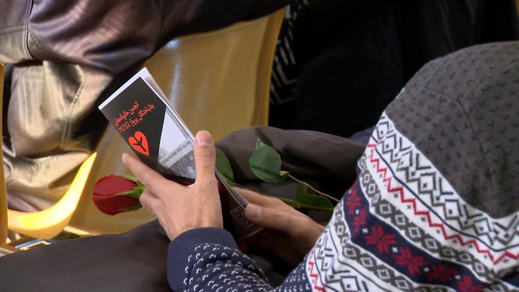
Work out how far the folded brochure at (167, 142) is from the red rose at (117, 194).
1. 9.1 centimeters 2. 17.3 centimeters 3. 32.9 centimeters 4. 62.5 centimeters
1
how long the folded brochure is?
1. 20.6 centimeters 2. 96.4 centimeters 3. 44.5 centimeters
1
I'm about to grab the red rose. How wide is it?
1. 11.1 centimeters 2. 5.7 centimeters
2
What is the distance between the camera and the folded brochure?
1. 791.9 centimeters 2. 360.6 centimeters 3. 164.2 centimeters 4. 74.8 centimeters
4
